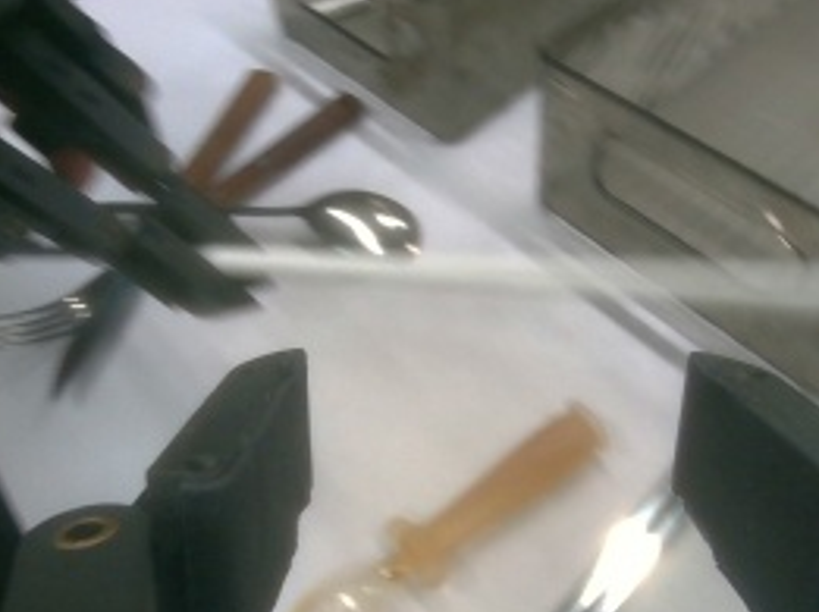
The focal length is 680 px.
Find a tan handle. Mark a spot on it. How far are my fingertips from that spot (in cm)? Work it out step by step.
Where the fingertips would meet: pixel (486, 391), depth ≈ 11.2 cm
Tan handle: pixel (560, 450), depth ≈ 23.0 cm
Ahead = object depth − fingertip depth = 23.0 − 11.2 = 11.8 cm
Right of the fingertips ≈ 3.4 cm
Down from the fingertips ≈ 2.7 cm
Distance = √(ahead² + right² + down²) = √(11.8² + 3.4² + 2.7²) = 12.6 cm
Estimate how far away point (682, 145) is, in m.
0.21
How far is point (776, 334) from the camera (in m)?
0.24
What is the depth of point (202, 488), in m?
0.07
